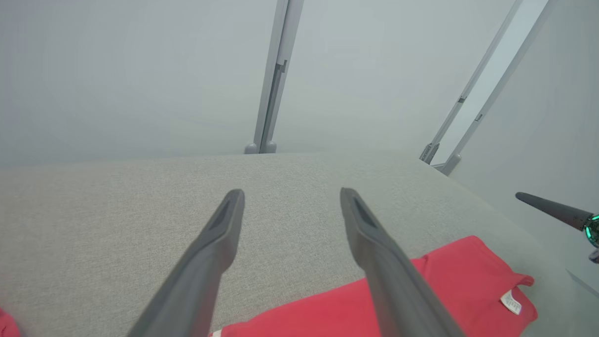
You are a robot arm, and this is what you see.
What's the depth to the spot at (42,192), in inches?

10.8 in

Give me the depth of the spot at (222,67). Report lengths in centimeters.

60.6 cm

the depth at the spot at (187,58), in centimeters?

55.7 cm

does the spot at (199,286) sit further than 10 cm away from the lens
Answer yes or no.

no

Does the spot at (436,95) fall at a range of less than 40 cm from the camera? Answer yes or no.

no

